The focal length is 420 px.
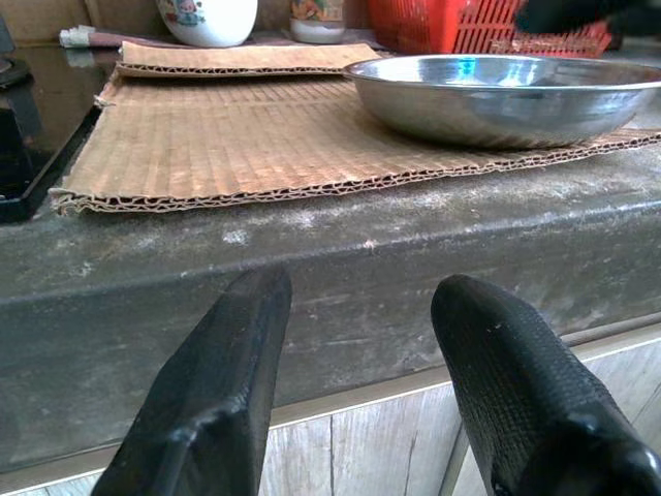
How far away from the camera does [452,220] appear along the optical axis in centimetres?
16.5

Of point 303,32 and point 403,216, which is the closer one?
point 403,216

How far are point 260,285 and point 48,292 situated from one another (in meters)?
0.08

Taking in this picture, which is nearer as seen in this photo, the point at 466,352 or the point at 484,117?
the point at 466,352

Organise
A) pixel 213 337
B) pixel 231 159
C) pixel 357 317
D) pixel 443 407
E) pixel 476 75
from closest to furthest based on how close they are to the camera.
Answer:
1. pixel 213 337
2. pixel 357 317
3. pixel 231 159
4. pixel 443 407
5. pixel 476 75

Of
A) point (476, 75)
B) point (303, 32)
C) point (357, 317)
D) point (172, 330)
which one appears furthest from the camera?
point (303, 32)

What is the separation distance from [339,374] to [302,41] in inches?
20.24

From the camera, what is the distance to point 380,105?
0.700 ft

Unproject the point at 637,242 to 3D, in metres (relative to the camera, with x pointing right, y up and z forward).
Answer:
(0.140, 0.003, 0.195)

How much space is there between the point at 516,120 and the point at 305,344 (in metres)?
0.13

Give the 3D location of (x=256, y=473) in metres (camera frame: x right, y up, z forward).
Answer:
(-0.013, -0.037, 0.069)

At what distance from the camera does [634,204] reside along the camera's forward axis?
184 millimetres

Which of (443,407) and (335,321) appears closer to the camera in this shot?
(335,321)

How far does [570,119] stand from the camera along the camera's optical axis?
7.03 inches

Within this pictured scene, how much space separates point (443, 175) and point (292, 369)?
10.3 cm

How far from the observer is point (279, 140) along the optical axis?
0.23 metres

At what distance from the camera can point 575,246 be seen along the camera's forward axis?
0.601ft

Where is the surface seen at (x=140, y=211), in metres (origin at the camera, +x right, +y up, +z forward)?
(-0.067, 0.013, 0.147)

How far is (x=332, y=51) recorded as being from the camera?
1.442 feet

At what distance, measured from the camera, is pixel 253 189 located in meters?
0.16

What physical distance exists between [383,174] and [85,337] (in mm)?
123

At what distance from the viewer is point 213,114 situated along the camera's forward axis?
0.26 m

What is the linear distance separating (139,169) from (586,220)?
0.614 ft
